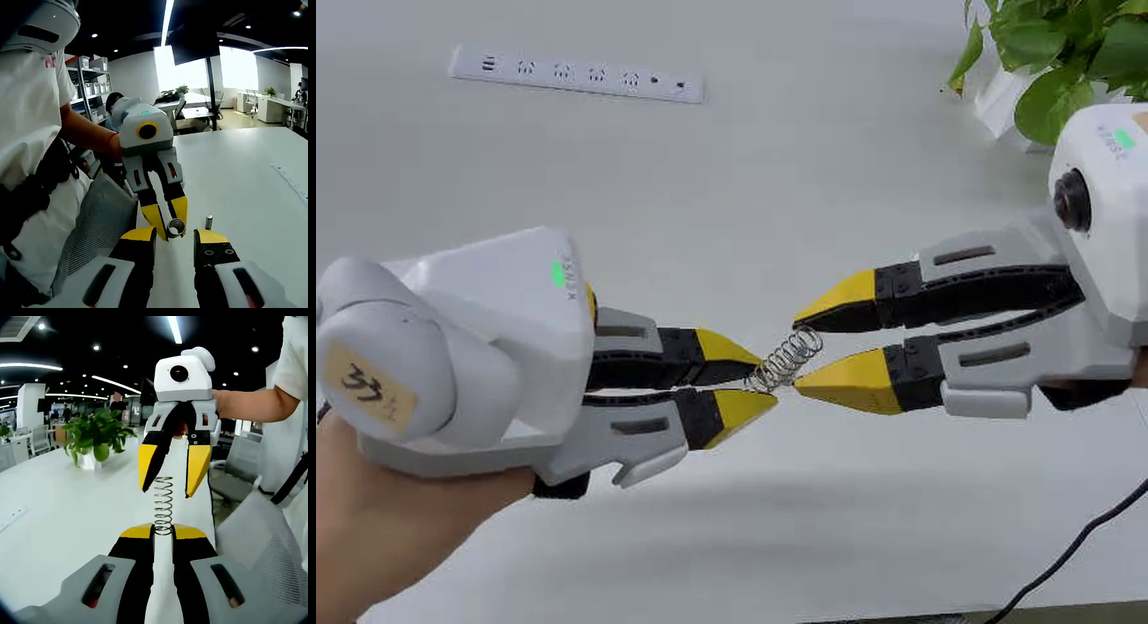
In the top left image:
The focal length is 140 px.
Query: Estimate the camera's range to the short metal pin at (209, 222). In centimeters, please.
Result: Approximately 27.4 centimeters.
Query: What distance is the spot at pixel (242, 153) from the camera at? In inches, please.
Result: It's roughly 21.8 inches from the lens.
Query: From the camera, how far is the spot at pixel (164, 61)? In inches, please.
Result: Approximately 136.2 inches.
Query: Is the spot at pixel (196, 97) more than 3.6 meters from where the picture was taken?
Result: No
